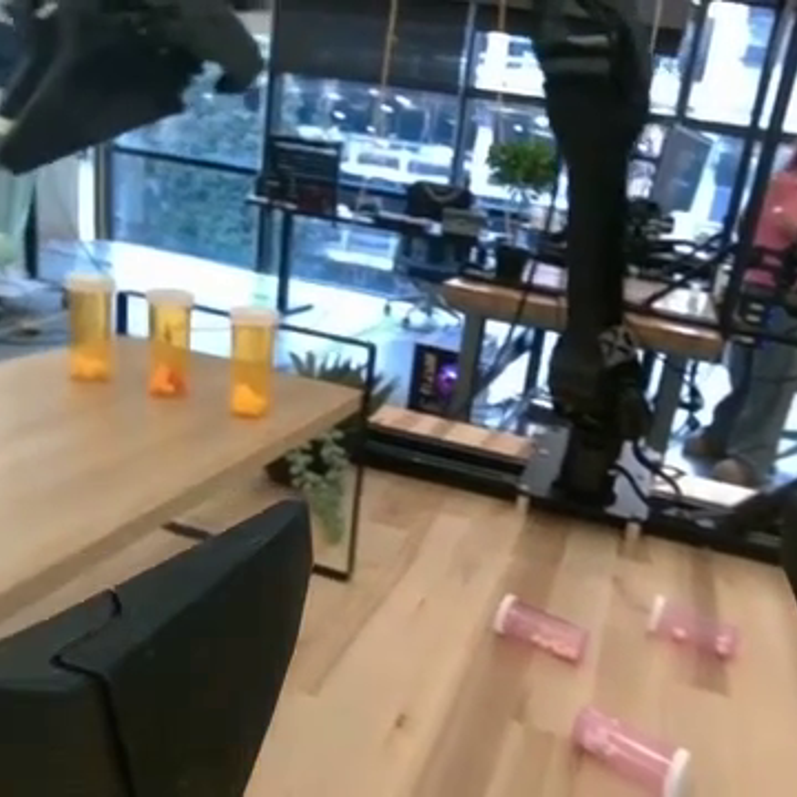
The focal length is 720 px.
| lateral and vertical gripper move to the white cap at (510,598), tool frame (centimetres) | right 0.9 and down 24.2 |
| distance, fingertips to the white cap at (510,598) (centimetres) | 40.7 |
